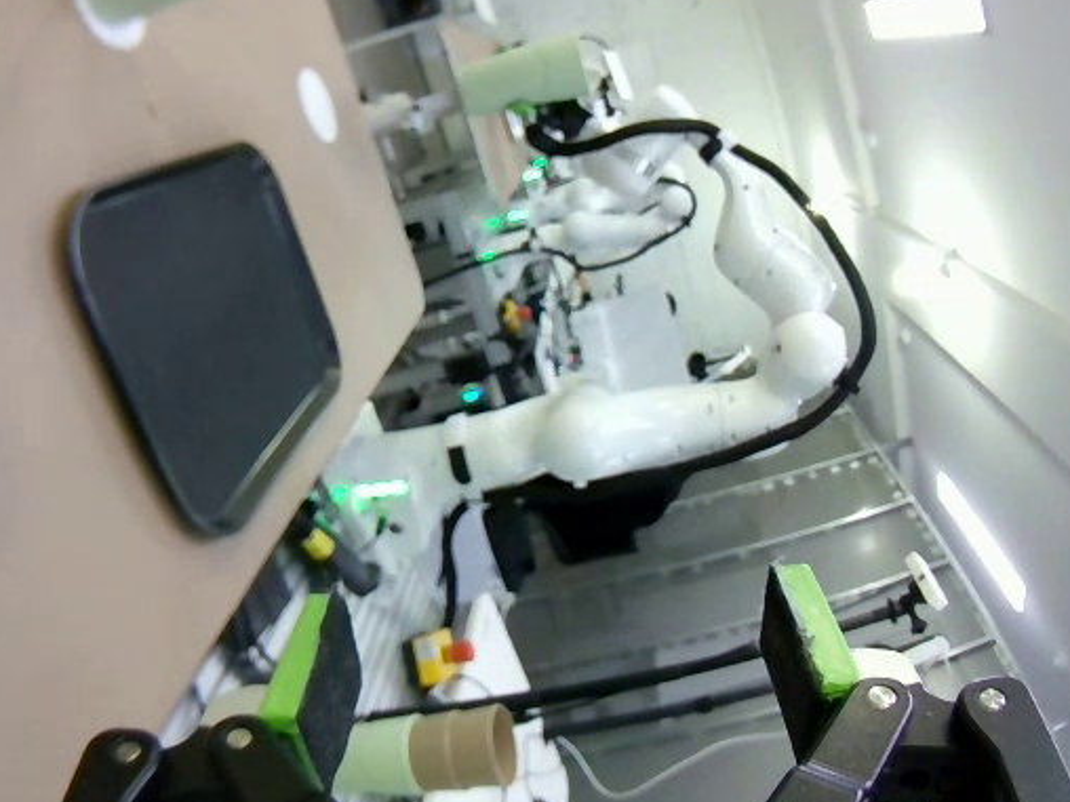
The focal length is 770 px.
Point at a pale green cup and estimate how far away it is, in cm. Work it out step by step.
Pixel: (544, 70)
Endpoints: (460, 88), (584, 63)
Apparent span = √((584 − 460)² + (88 − 63)²) = 126 px
Real span ≈ 16.5 cm
Depth = focal length × real span / apparent span = 770 × 16.5 / 126 = 100.8 cm
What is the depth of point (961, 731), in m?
0.09
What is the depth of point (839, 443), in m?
4.55
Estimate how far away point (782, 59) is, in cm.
466.8
